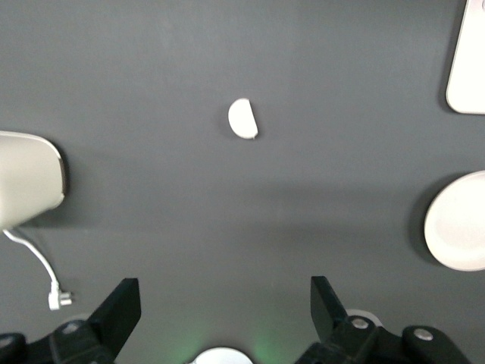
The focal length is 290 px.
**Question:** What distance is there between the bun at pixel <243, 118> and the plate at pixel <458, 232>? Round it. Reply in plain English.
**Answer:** My estimate is 18 in.

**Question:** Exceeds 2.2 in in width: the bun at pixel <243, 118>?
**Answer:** nope

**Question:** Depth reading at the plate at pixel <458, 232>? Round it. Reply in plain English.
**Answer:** Close to 22 in.

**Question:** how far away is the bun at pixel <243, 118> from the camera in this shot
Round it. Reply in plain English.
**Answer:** Around 19 in.

